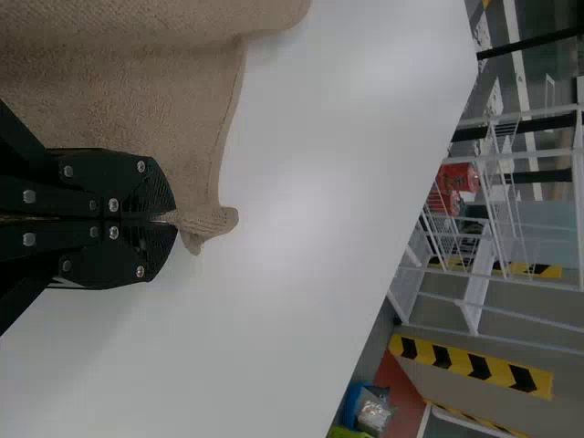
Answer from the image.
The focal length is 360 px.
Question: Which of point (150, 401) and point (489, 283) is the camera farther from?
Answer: point (489, 283)

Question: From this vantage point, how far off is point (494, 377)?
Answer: 1.75 meters

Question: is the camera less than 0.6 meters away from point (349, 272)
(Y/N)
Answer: Y

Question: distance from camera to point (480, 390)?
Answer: 1.92 meters

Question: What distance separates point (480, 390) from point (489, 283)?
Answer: 0.59 meters

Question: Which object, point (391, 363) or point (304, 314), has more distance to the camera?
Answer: point (391, 363)

